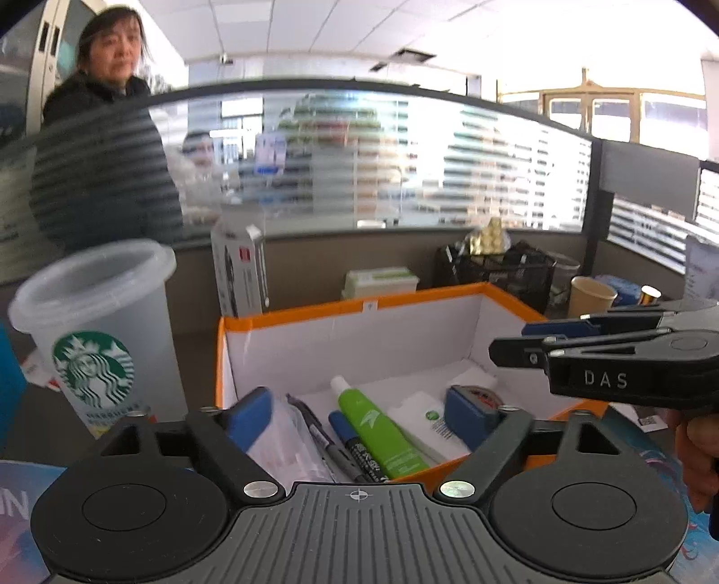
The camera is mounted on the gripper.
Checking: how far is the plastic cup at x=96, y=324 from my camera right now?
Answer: ~0.175 m
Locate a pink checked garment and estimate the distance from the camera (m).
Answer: pink checked garment not visible
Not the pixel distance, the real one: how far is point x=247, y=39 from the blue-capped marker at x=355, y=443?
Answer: ~4.510 m
